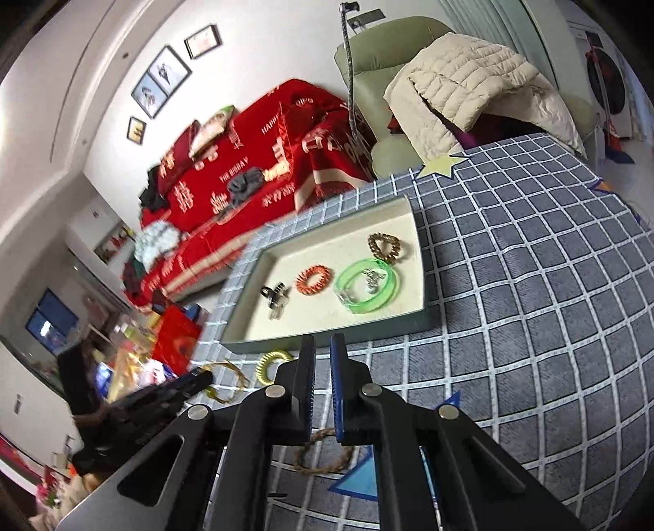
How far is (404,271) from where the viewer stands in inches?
11.36

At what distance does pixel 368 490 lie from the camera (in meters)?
0.147

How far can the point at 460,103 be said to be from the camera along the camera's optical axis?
431mm

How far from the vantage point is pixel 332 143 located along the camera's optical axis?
2.898 feet

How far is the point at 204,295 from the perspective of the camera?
1987 mm

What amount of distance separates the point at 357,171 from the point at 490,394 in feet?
3.064

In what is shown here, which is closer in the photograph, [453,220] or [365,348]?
[365,348]

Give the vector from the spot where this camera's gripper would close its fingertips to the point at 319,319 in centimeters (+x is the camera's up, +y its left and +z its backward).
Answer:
(-1.4, 0.2, -18.5)

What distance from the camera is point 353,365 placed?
9.7 centimetres

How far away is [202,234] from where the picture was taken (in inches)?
61.47

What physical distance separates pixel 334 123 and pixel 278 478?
1.309m

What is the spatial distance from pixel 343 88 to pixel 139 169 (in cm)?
230.4

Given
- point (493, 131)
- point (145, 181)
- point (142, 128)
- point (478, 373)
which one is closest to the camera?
point (478, 373)

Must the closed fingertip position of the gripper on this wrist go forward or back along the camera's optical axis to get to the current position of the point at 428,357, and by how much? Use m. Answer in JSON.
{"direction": "forward", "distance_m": 0.075}

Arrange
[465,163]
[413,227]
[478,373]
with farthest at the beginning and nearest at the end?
[465,163]
[413,227]
[478,373]

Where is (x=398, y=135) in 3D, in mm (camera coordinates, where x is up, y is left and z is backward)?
(514, -281, -762)

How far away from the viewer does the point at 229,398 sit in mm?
306

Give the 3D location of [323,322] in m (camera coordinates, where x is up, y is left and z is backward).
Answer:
(-0.053, -0.004, -0.305)

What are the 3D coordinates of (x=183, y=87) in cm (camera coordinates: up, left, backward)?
(162.9, 115.9, -143.0)

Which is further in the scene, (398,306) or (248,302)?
(248,302)

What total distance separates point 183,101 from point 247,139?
2.860ft

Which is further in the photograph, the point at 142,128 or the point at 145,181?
the point at 145,181

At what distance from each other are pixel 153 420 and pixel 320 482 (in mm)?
152

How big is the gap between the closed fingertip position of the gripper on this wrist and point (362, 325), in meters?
0.110

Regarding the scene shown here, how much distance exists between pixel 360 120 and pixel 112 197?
3.281 m

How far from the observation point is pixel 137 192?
2.325m

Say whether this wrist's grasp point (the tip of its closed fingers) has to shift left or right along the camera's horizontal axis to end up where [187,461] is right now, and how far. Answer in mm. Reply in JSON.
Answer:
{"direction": "left", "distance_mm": 35}
